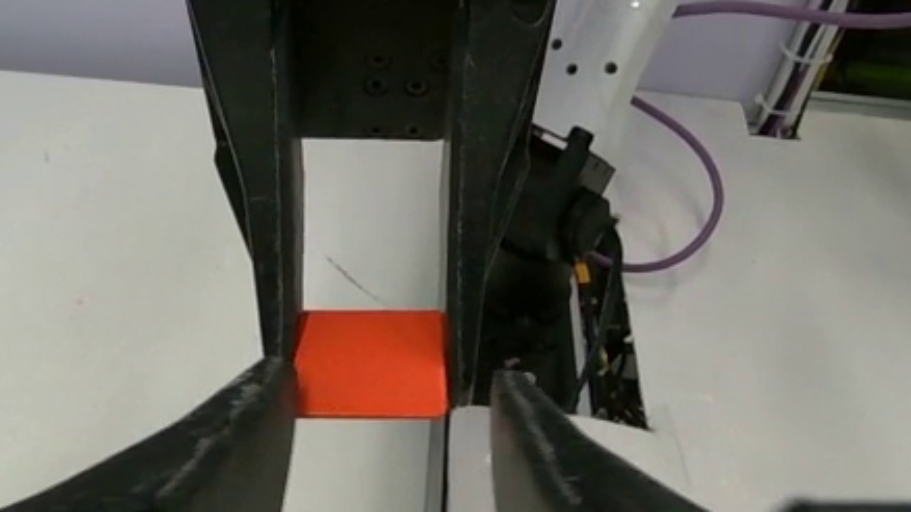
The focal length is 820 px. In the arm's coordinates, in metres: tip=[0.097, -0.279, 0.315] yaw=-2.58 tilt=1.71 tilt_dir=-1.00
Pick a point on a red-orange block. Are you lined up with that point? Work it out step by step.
Red-orange block: pixel (367, 365)
Going straight down, the gripper lands at: (386, 407)
Offset right in the picture ≈ -0.004 m
Offset up in the picture ≈ 0.010 m
Picture right, in the arm's axes = (cos(yaw), sin(yaw)) = (cos(-2.58), sin(-2.58)) = (-0.846, -0.533)
Picture up, in the arm's axes = (-sin(yaw), cos(yaw)) = (0.533, -0.846)
Move = offset right × picture right + offset up × picture up = -0.004 × (-0.846, -0.533) + 0.010 × (0.533, -0.846) = (0.009, -0.006) m
New position = tip + move = (0.097, -0.279) + (0.009, -0.006) = (0.106, -0.285) m
Distance to move = √(0.009² + (-0.006)²) = 0.011 m
Lined up (within 0.02 m)? 0.011 < 0.02, so yes
